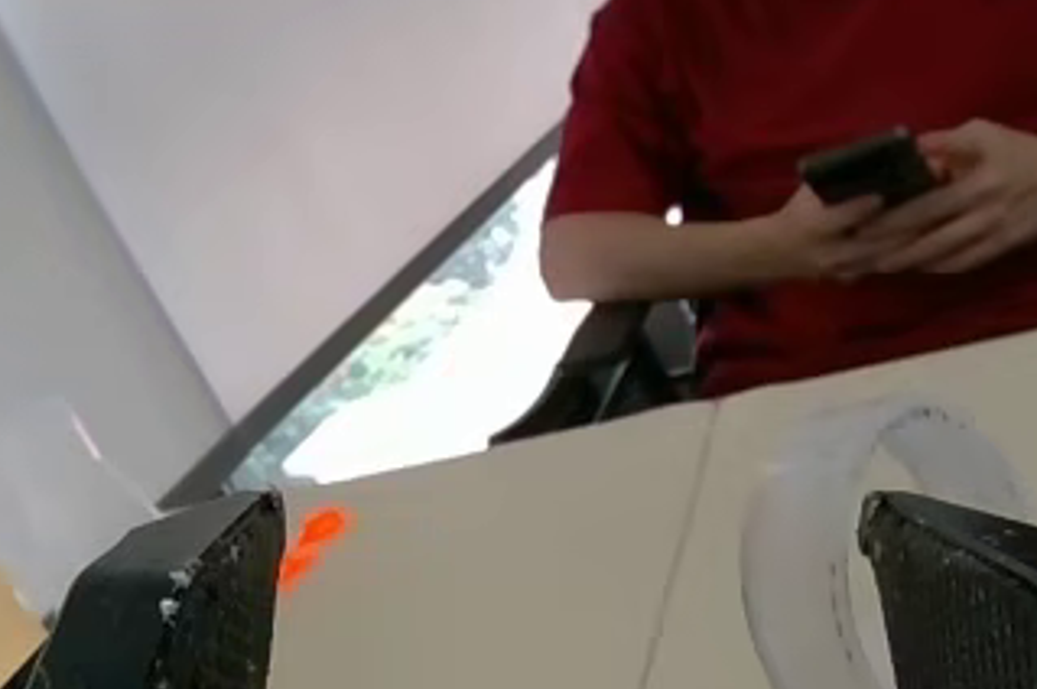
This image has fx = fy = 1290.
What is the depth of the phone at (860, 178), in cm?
83.1
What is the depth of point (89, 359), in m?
0.96
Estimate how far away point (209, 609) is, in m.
0.08
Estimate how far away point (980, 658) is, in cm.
8.4
